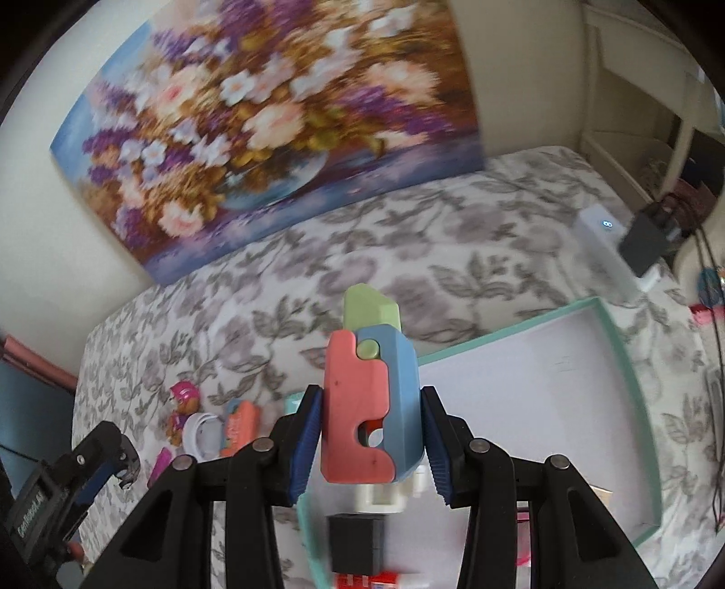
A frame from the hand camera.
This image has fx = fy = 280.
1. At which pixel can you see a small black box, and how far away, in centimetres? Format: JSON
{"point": [356, 544], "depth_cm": 16}
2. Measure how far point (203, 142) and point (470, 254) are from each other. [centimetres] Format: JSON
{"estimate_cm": 35}
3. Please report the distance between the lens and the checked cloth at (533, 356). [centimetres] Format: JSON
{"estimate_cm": null}
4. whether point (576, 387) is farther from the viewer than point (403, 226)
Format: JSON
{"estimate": false}
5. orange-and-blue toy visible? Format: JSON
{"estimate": true}
